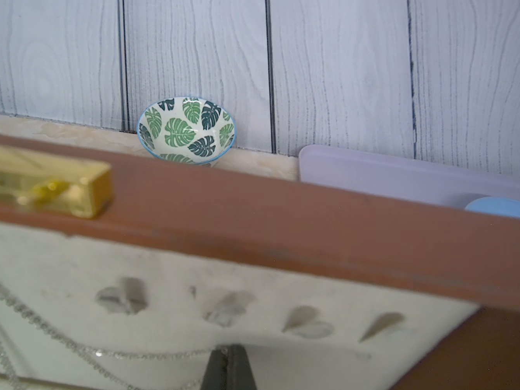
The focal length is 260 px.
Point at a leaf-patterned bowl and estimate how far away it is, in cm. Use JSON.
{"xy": [186, 130], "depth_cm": 35.8}
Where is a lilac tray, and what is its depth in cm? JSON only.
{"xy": [365, 172], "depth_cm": 35.9}
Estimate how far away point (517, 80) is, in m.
0.309
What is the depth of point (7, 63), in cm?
35.1
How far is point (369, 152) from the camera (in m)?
0.372
